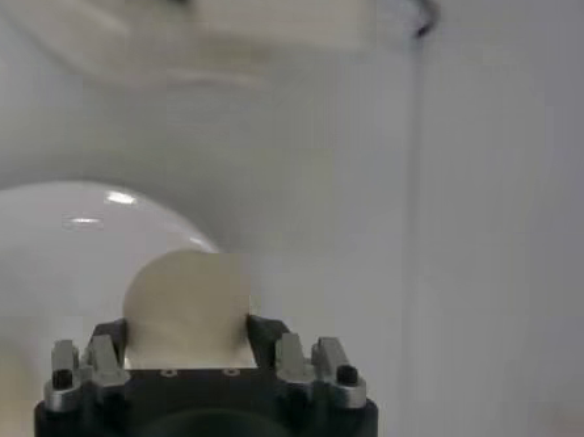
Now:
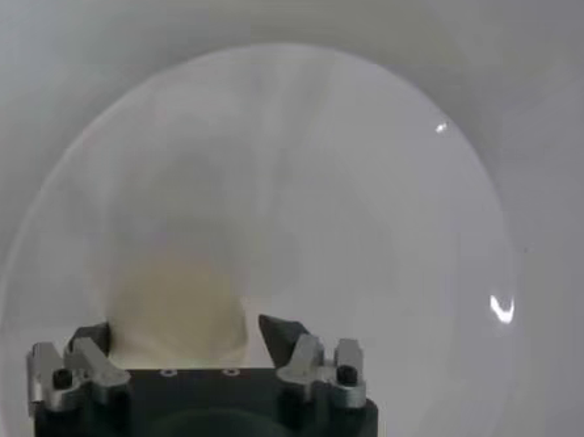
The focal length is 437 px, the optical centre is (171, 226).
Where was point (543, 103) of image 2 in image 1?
[298, 196]
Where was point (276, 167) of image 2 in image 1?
[67, 263]
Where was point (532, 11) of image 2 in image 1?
[280, 130]
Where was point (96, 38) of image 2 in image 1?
out of view
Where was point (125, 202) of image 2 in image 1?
out of view
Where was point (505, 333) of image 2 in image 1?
hidden
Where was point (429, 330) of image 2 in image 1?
hidden
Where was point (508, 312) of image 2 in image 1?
hidden
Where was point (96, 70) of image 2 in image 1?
out of view
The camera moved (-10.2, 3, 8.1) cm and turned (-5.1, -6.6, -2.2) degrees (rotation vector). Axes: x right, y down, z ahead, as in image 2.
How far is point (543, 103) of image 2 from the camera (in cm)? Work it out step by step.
Match in image 1: (298, 196)
Lens distortion: small
With the camera's turn undone = (298, 196) rotated by (5.1, 6.6, 2.2) degrees = (358, 161)
Disparity in x = 358 - 543 = -185 px
Pixels from centre = 358 - 171 = 187 px
Depth = (focal length × move right - pixels from centre × move ahead) / disparity = (437 × (-10.2) - 187 × 8.1) / (-185) = (-4457.4 - 1514.7) / (-185) = -5972.1 / (-185) = 32.3 cm
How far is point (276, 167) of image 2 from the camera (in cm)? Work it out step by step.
Match in image 1: (67, 263)
Lens distortion: small
With the camera's turn undone = (67, 263) rotated by (5.1, 6.6, 2.2) degrees = (119, 221)
Disparity in x = 119 - 276 = -157 px
Pixels from centre = 119 - 171 = -52 px
Depth = (focal length × move right - pixels from centre × move ahead) / disparity = (437 × (-10.2) - (-52) × 8.1) / (-157) = (-4457.4 - (-421.2)) / (-157) = -4036.2 / (-157) = 25.7 cm
